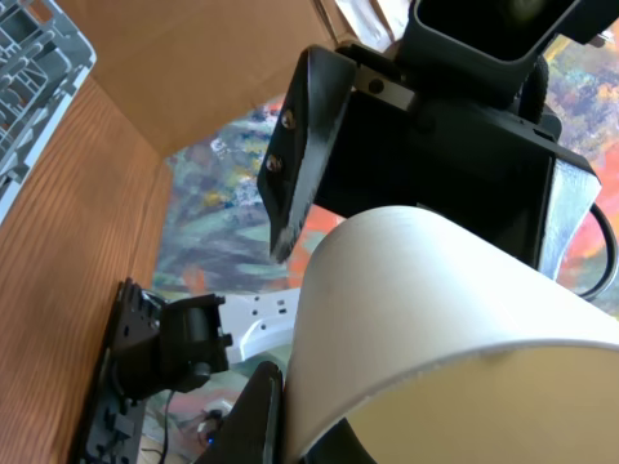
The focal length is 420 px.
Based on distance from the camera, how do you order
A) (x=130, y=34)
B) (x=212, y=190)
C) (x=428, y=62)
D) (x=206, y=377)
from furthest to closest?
(x=212, y=190), (x=130, y=34), (x=206, y=377), (x=428, y=62)

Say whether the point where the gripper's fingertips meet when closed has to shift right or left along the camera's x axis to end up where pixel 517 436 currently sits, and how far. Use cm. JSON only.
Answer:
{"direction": "right", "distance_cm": 5.7}

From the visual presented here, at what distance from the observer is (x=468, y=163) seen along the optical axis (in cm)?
17.8

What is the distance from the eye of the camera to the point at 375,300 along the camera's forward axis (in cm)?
7.6

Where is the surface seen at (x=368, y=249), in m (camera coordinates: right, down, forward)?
(0.014, 0.004, 0.101)

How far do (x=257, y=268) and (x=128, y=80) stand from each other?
23.03 inches

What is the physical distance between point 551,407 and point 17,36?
740mm

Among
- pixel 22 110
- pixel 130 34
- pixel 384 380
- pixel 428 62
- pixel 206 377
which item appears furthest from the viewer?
pixel 130 34

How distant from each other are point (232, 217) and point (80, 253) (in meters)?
0.55

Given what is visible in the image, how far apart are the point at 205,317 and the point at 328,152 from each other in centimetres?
33.1

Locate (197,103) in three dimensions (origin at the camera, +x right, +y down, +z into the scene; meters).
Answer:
(-0.227, -0.260, 0.839)

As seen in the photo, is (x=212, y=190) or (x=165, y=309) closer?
(x=165, y=309)

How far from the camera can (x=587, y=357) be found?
0.299 feet

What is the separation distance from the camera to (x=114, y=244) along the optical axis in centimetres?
61.2

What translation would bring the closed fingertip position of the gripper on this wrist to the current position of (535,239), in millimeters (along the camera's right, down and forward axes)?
(82, -32, 49)

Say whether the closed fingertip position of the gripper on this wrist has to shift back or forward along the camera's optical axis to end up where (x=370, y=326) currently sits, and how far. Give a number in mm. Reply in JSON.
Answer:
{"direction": "back", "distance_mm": 25}

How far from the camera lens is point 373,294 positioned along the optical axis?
7.8 centimetres

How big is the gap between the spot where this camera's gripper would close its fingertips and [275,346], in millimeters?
346

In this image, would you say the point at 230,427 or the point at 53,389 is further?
the point at 53,389

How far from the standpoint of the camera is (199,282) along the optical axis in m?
1.17

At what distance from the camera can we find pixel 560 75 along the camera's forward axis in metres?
0.92

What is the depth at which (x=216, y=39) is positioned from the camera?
77.6cm

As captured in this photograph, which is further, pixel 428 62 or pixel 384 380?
pixel 428 62

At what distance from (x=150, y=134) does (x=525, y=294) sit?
35.28 inches

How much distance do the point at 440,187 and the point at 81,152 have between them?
24.55 inches

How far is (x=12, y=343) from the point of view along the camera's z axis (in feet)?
1.29

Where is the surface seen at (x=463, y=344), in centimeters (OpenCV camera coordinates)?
(2.0, 1.5, 5.7)
